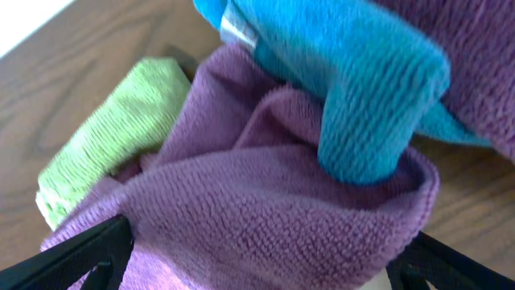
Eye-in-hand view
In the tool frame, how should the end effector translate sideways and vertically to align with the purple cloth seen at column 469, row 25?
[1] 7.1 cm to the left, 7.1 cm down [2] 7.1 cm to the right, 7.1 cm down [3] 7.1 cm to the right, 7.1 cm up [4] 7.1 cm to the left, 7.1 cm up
[3]
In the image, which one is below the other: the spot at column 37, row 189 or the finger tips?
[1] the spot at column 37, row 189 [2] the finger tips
[2]
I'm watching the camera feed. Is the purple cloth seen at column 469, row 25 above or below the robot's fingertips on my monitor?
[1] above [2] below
[1]
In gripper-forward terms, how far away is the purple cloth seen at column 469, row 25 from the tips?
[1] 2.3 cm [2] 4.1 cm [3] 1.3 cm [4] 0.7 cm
[1]
